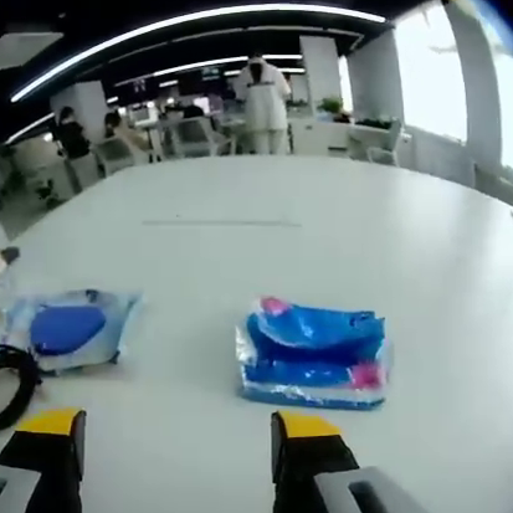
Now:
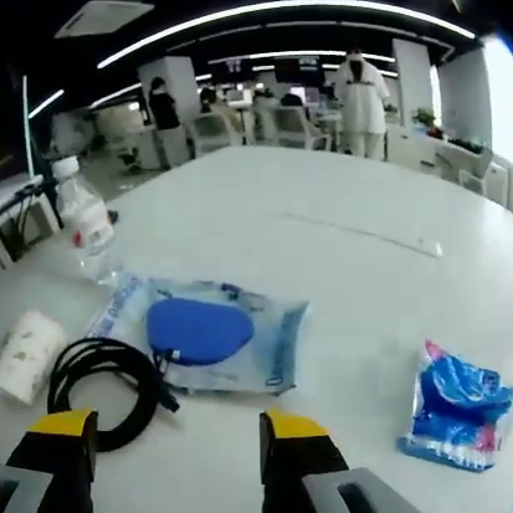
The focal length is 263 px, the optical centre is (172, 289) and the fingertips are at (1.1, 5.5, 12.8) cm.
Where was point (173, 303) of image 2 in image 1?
[48, 312]
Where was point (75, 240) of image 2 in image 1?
out of view
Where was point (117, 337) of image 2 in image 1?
[9, 343]
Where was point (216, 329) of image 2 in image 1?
[76, 325]
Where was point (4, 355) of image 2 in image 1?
out of view
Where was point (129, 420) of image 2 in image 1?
[14, 402]
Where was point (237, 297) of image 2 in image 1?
[96, 298]
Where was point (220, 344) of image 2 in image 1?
[78, 335]
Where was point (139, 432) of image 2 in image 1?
[23, 411]
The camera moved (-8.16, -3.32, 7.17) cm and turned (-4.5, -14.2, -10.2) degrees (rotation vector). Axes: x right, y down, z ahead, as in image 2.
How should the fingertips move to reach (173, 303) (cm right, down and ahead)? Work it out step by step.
In image 1: (48, 312)
Lens distortion: too large to triangulate
Depth ≈ 27.8 cm
Right of the camera = (x − centre x) × depth ÷ focal length = (173 − 172) × 27.8 ÷ 263 = 0.1 cm
Down from the camera = (y − centre y) × depth ÷ focal length = (303 − 289) × 27.8 ÷ 263 = 1.5 cm
Offset = (right, down, depth) − fingertips = (0.1, 1.5, 27.8) − (1.1, 5.5, 12.8) = (-1.0, -4.0, 15.0) cm
If I closed now, would that point be between the fingertips? no
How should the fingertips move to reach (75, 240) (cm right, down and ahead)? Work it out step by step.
In image 1: out of view, so can't triangulate
Depth ≈ 31.2 cm
Right of the camera ≈ -12.3 cm
Down from the camera ≈ -6.2 cm
Offset = (right, down, depth) − fingertips = (-12.3, -6.2, 31.2) − (1.1, 5.5, 12.8) = (-13.4, -11.7, 18.4) cm
If I closed now, would that point be between the fingertips? no
